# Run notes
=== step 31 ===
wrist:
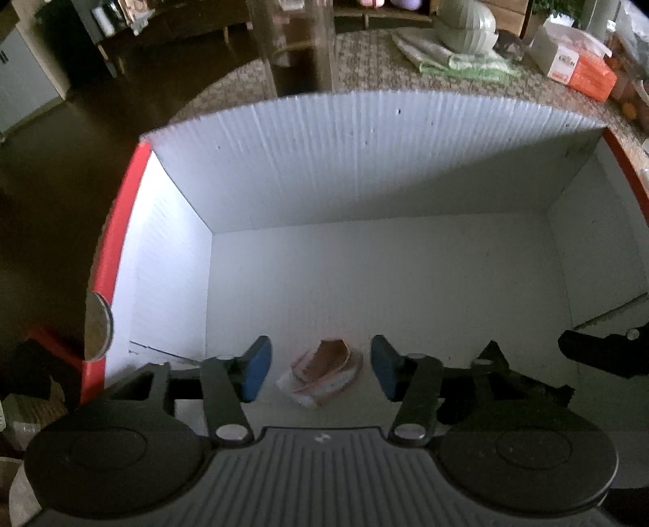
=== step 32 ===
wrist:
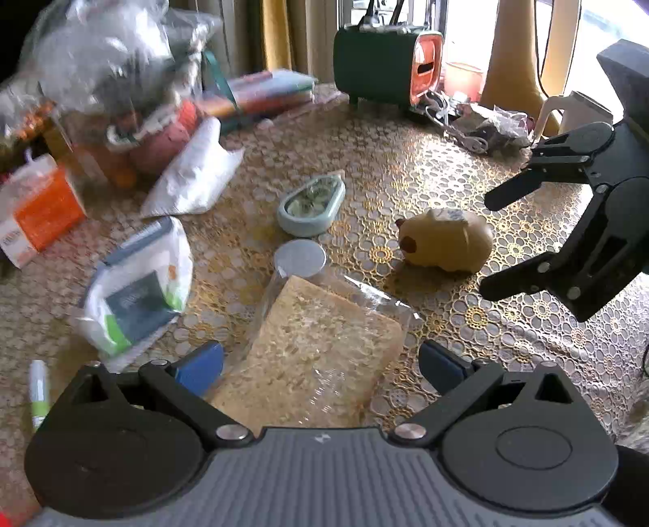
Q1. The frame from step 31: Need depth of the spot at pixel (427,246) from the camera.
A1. 20.3 cm

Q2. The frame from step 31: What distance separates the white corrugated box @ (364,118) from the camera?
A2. 13.4 cm

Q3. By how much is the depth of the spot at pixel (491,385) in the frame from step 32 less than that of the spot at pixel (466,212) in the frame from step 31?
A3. 13.2 cm

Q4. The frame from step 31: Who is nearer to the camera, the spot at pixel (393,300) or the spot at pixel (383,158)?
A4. The spot at pixel (383,158)

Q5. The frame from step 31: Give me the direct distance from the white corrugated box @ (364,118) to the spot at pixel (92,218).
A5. 130.4 cm

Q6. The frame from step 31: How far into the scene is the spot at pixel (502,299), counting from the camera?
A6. 18.2 cm

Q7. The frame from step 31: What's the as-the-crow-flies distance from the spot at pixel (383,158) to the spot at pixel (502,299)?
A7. 12.4 cm

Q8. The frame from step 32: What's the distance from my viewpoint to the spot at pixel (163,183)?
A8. 29.9 cm

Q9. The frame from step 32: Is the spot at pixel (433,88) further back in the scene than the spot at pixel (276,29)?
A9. No

